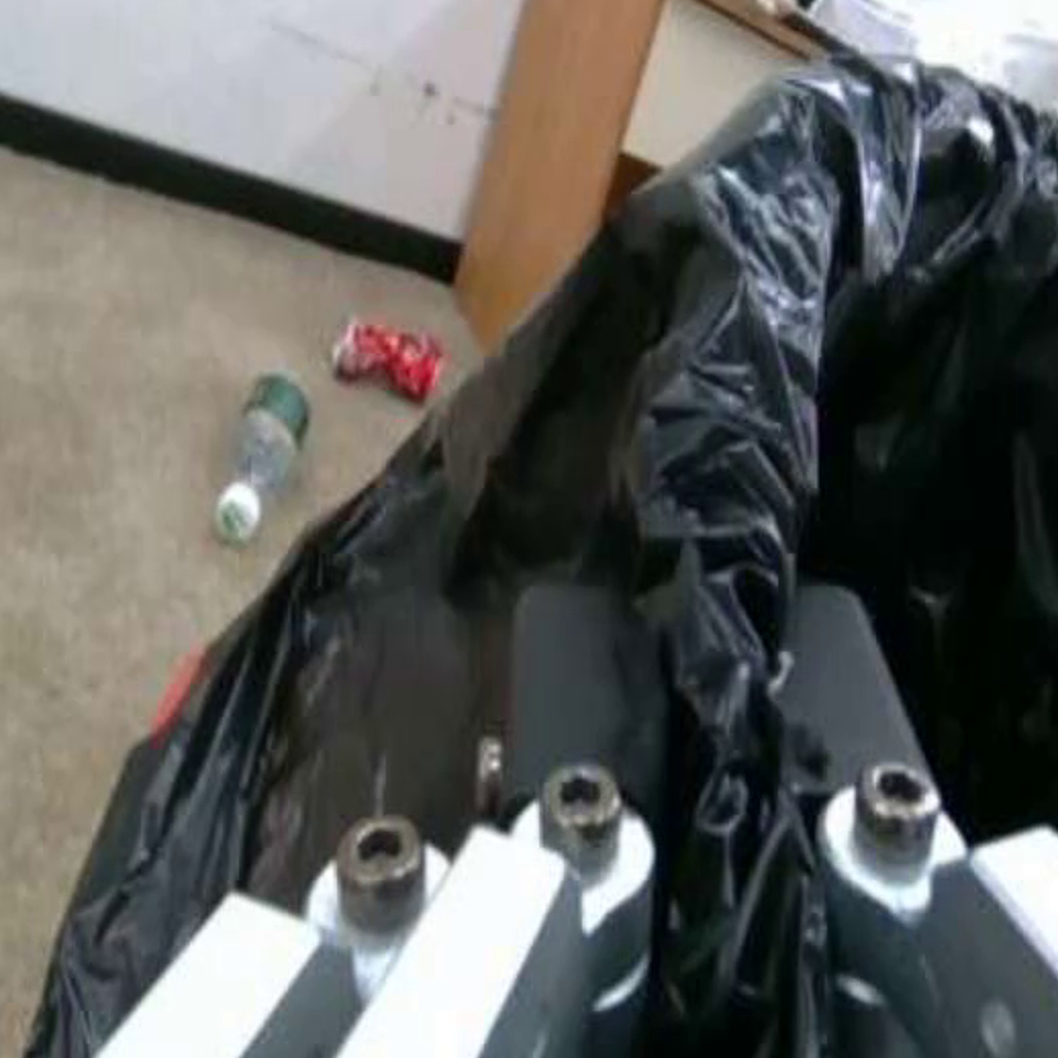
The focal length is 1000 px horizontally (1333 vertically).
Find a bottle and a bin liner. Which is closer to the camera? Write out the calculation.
Bottle: at (278, 409), depth ≈ 90.1 cm
Bin liner: at (879, 352), depth ≈ 17.2 cm
Comparison: 17.2 < 90.1
Answer: bin liner
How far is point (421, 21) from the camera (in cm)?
134.1
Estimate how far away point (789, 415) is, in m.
0.13
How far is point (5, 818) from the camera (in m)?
0.59
